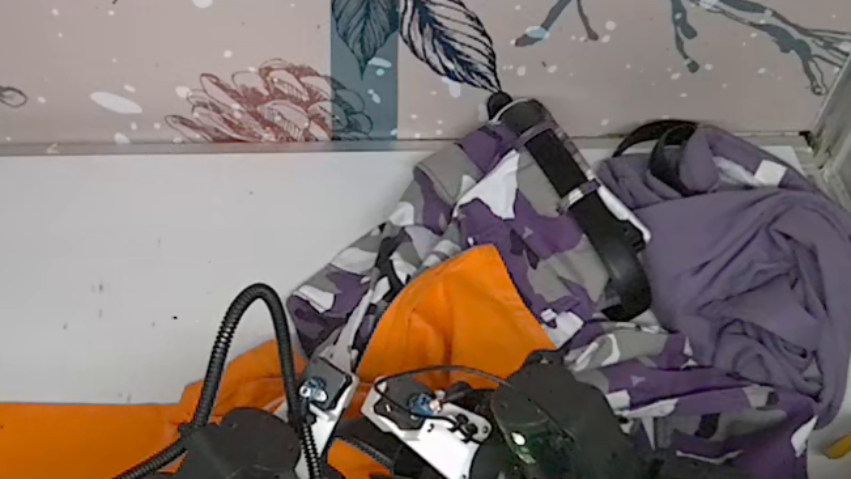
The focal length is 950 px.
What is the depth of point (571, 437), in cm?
57.5
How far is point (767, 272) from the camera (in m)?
1.015
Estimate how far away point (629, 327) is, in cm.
97.1
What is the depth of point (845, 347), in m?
0.958
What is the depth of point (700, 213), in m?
1.022
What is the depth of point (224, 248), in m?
1.118
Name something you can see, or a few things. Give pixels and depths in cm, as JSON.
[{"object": "plain purple garment", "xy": [762, 279], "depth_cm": 101.3}]
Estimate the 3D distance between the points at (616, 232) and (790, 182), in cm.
30.1
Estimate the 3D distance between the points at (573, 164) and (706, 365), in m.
0.254
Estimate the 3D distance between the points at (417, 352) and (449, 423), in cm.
28.6
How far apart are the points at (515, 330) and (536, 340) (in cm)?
2.5
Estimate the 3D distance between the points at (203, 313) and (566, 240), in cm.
40.9
